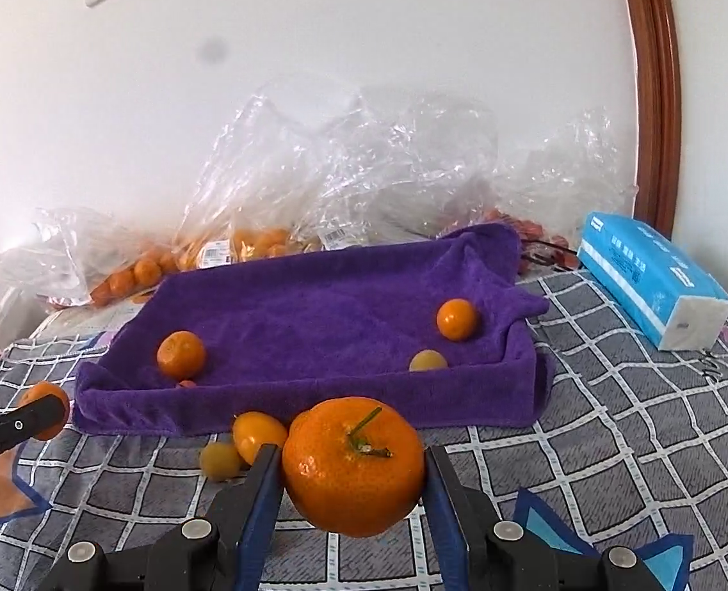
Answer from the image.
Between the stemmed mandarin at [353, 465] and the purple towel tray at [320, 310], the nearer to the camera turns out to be the stemmed mandarin.
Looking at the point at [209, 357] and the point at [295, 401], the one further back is the point at [209, 357].
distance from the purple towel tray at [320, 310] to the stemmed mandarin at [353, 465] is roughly 27.3 centimeters
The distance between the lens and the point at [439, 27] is 44.1 centimeters.
